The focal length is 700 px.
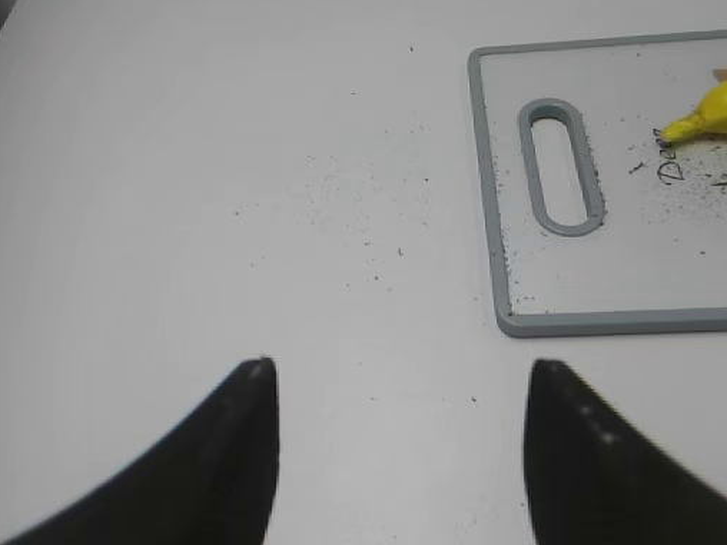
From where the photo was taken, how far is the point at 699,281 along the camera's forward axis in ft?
1.195

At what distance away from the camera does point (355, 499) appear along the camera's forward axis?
32.9cm

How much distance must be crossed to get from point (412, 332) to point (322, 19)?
283mm

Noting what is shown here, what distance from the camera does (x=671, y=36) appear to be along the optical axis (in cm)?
46.9

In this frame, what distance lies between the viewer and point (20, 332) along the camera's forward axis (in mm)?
401

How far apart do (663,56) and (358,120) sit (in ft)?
0.691

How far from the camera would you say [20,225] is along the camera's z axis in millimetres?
446

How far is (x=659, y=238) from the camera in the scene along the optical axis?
0.382 m

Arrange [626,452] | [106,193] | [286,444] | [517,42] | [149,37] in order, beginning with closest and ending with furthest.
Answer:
[626,452]
[286,444]
[106,193]
[517,42]
[149,37]

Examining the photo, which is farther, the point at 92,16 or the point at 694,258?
the point at 92,16

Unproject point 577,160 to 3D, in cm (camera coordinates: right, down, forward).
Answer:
(13.0, -6.8, 42.0)

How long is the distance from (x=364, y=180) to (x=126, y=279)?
15.1 cm

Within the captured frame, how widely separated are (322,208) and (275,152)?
6.0 cm

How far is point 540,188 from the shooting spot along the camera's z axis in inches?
16.19

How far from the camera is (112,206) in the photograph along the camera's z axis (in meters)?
0.446

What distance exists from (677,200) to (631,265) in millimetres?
54

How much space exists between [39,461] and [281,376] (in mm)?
122

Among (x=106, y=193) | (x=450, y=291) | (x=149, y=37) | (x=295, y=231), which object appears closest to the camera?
(x=450, y=291)

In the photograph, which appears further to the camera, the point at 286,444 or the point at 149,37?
the point at 149,37

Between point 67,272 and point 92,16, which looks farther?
point 92,16

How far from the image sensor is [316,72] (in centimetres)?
49.7

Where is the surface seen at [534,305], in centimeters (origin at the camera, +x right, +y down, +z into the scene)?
(9.0, 1.7, 36.9)

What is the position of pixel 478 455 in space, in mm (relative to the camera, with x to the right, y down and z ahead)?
(54, 85, 334)
